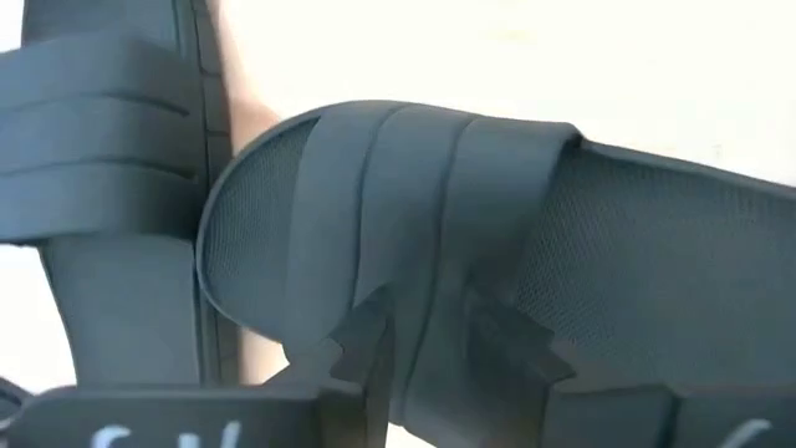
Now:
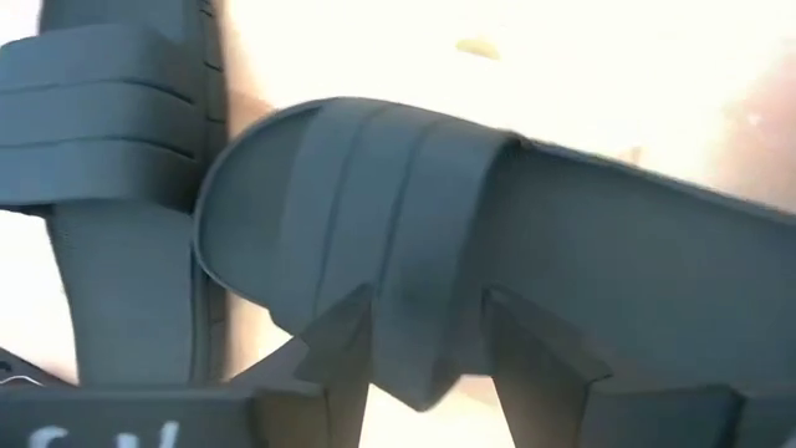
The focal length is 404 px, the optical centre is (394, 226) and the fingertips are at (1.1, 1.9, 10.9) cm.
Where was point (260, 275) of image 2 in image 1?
[271, 308]
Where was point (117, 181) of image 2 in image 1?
[112, 210]
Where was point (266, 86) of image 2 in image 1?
[269, 92]
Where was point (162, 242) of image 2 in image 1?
[162, 274]
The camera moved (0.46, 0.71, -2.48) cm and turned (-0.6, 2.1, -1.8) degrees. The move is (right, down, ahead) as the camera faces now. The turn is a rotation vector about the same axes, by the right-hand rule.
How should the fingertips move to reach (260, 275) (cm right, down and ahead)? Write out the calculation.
In image 1: (271, 308)
Lens distortion: small
With the camera's turn undone = (271, 308) rotated by (0.6, -2.1, 1.8) degrees = (252, 300)
Disparity in y = 300 - 275 = 25 px
Pixels from centre = 300 - 226 = 74 px
Depth = (focal length · move down - pixels from centre · move ahead) / disparity = (404 · 0.71 - 74 · (-2.48)) / 25 = (286.84 - (-183.52)) / 25 = 470.36 / 25 = 18.8 cm
Right of the camera = (x - centre x) · depth / focal length = (260 - 394) · 18.8 / 404 = -6.2 cm
Down from the camera = (y - centre y) · depth / focal length = (275 - 226) · 18.8 / 404 = 2.3 cm
From the fingertips = (right, down, depth) - fingertips = (-6.2, 2.3, 18.8) - (1.1, 1.9, 10.9) = (-7.3, 0.4, 7.9) cm
Would the fingertips close on that exact spot? no
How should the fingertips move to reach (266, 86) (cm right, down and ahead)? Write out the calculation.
In image 1: (269, 92)
Lens distortion: small
With the camera's turn undone = (269, 92) rotated by (0.6, -2.1, 1.8) degrees = (257, 81)
Disparity in x = 257 - 266 = -9 px, too small to triangulate
Estimated depth ≈ 19.1 cm
Right of the camera = (x - centre x) · depth / focal length = (266 - 394) · 19.1 / 404 = -6.1 cm
Down from the camera = (y - centre y) · depth / focal length = (86 - 226) · 19.1 / 404 = -6.6 cm
From the fingertips = (right, down, depth) - fingertips = (-6.1, -6.6, 19.1) - (1.1, 1.9, 10.9) = (-7.2, -8.5, 8.2) cm
Would the fingertips close on that exact spot? no
